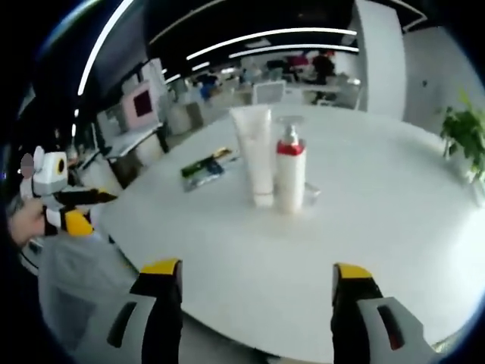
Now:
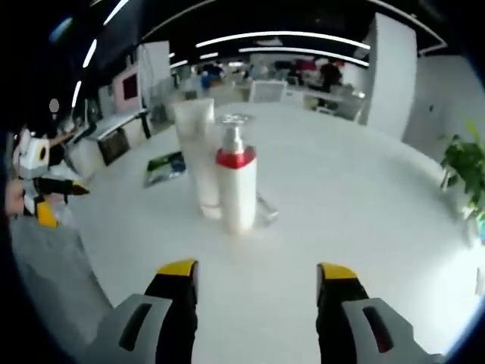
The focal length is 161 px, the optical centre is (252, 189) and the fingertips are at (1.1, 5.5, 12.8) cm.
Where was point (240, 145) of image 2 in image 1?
[296, 138]
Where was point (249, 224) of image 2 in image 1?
[300, 203]
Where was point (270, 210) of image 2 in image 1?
[314, 190]
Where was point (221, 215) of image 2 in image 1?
[274, 200]
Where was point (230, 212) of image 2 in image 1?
[286, 195]
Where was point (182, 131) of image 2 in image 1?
[244, 132]
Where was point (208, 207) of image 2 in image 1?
[261, 195]
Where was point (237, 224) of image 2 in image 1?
[292, 204]
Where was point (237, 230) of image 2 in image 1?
[292, 210]
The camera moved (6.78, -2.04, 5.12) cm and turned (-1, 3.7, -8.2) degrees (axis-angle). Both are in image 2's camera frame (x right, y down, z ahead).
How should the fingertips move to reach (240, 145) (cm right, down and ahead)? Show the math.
In image 1: (296, 138)
Lens distortion: too large to triangulate
Estimated depth ≈ 15.9 cm
Right of the camera ≈ -1.2 cm
Down from the camera ≈ -4.5 cm
From the fingertips = (right, down, depth) − fingertips = (-1.2, -4.5, 15.9) − (1.1, 5.5, 12.8) = (-2.3, -10.0, 3.1) cm
Would closing now pinch that exact spot? no
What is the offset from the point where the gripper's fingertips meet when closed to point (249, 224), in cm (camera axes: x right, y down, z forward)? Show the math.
In image 1: (300, 203)
Lens distortion: small
Corrected for the turn = (300, 203) rotated by (1, -3.7, 8.2) degrees = (287, 206)
Disparity in x = 287 − 249 = 38 px
Pixels from centre = 287 − 252 = 35 px
Depth = (focal length × move right − pixels from centre × move ahead) ÷ disparity = (161 × 6.78 − 35 × 5.12) ÷ 38 = (1091.58 − 179.2) ÷ 38 = 912.38 ÷ 38 = 24.0 cm
Right of the camera = (x − centre x) × depth ÷ focal length = (249 − 252) × 24.0 ÷ 161 = -0.4 cm
Down from the camera = (y − centre y) × depth ÷ focal length = (224 − 189) × 24.0 ÷ 161 = 5.2 cm
From the fingertips = (right, down, depth) − fingertips = (-0.4, 5.2, 24.0) − (1.1, 5.5, 12.8) = (-1.5, -0.3, 11.2) cm
Would closing now pinch that exact spot? no
